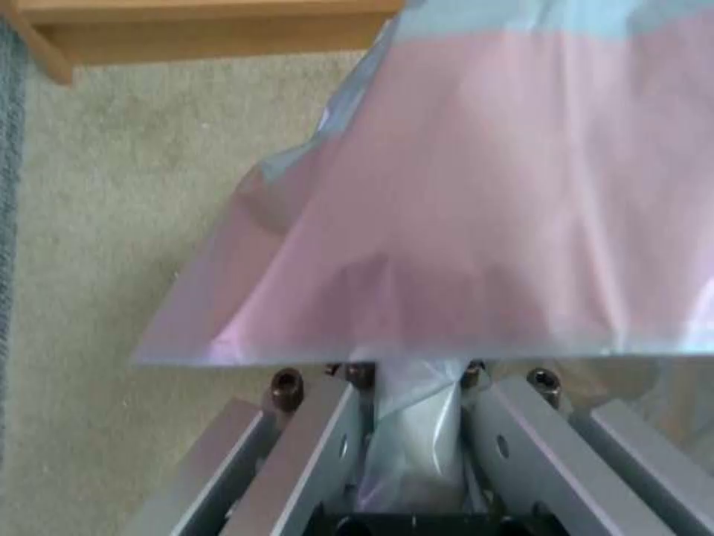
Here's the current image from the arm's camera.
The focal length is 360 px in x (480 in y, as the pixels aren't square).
What is the distance between the spot at (78, 372) and the spot at (17, 397), measured point to point? (Unit: cm) Tell me briefly.

Roughly 4.6 cm in a straight line.

camera to the spot at (76, 57) distance pls
(Unit: cm) Answer in a sentence.

The camera is 35.4 cm from the spot at (76, 57).

What's the depth of the spot at (194, 150) in this frame? (Unit: cm) Answer in a sentence.

It's roughly 36.7 cm from the lens.

